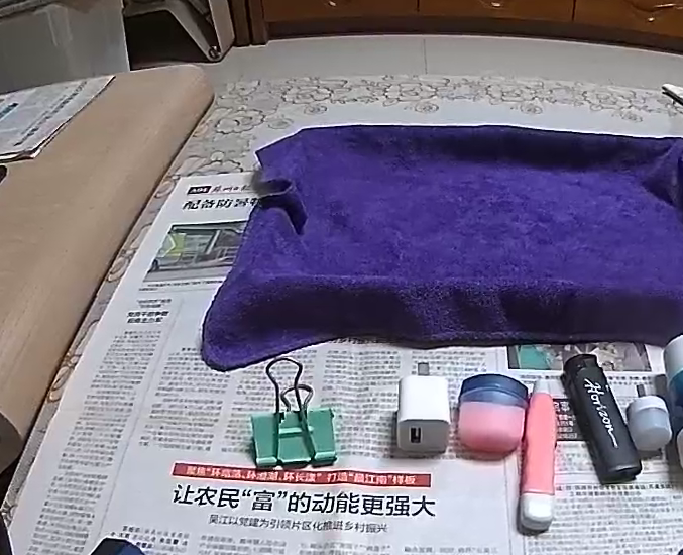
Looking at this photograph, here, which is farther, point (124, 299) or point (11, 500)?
point (124, 299)

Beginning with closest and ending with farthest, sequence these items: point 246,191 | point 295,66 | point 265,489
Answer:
point 265,489 → point 246,191 → point 295,66

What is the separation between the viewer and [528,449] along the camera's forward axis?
0.943ft

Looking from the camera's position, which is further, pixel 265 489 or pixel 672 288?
pixel 672 288

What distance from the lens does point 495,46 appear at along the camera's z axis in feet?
6.70

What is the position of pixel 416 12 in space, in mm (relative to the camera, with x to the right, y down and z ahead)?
(245, -970, 2105)

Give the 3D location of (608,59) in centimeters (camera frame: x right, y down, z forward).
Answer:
(91.7, -80.9, 197.5)

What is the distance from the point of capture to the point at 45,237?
0.42 m

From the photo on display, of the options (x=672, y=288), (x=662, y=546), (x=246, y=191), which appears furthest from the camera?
(x=246, y=191)

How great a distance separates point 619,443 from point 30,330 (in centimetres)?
35.3

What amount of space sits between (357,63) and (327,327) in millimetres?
1771

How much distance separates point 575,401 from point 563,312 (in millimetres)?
56

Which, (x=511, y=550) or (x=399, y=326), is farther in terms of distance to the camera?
(x=399, y=326)

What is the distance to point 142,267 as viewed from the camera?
452mm

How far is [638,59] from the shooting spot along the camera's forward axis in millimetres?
1993

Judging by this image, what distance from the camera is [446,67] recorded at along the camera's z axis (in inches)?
74.71

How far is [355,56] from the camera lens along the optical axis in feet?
6.64

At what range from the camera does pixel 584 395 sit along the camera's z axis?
31.1 cm

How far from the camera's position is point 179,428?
33.0 centimetres

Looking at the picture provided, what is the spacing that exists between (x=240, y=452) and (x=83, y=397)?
4.56 inches

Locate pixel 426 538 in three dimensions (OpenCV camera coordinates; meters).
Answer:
(0.038, 0.119, 0.266)

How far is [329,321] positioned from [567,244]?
18.5 centimetres

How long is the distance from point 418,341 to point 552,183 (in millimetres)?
216
